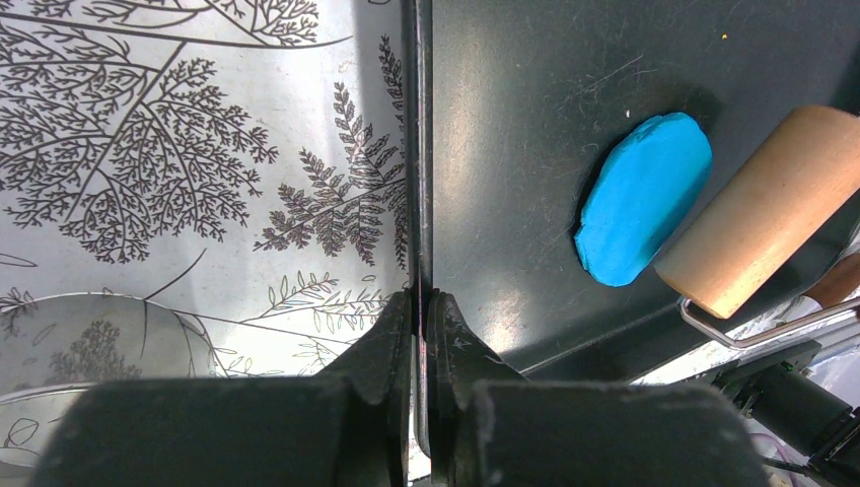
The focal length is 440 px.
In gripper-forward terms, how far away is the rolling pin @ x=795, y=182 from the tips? 5.6 centimetres forward.
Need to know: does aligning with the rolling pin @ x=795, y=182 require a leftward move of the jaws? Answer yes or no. no
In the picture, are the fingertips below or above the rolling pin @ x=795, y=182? Below.
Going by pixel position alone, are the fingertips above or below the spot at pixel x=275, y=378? Above.
